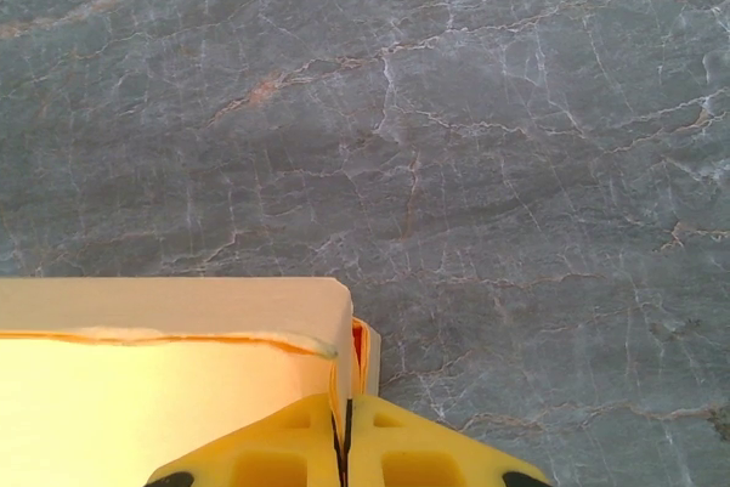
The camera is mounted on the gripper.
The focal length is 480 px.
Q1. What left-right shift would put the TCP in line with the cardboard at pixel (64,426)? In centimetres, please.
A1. left by 6.0

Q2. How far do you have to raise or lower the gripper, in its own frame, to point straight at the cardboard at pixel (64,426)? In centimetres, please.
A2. down by 0.6

